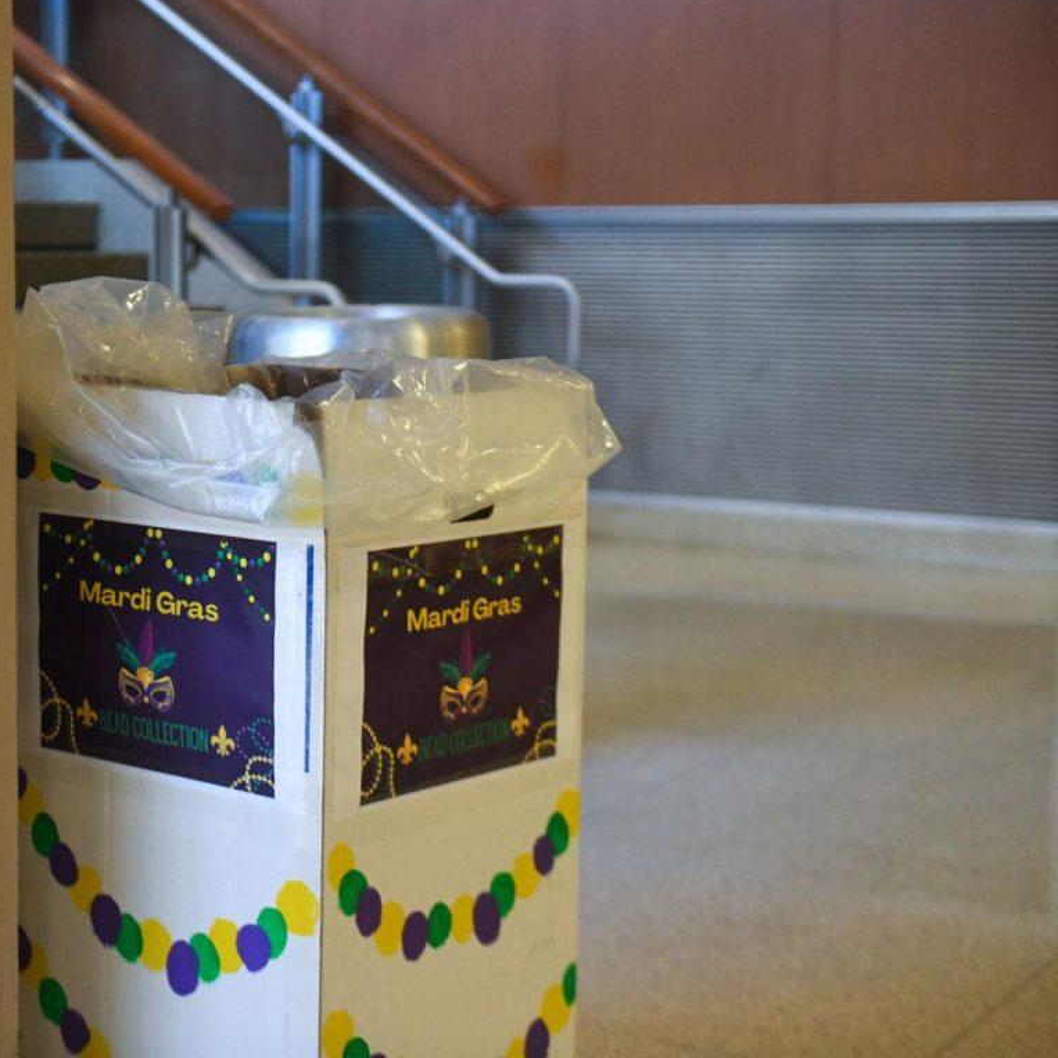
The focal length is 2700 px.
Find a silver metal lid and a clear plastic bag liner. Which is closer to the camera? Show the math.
Silver metal lid: pixel (359, 330), depth ≈ 445.2 cm
Clear plastic bag liner: pixel (278, 443), depth ≈ 243.7 cm
Depths: 243.7 < 445.2
Answer: clear plastic bag liner
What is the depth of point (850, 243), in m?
5.561
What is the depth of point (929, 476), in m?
5.521
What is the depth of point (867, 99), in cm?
557.8
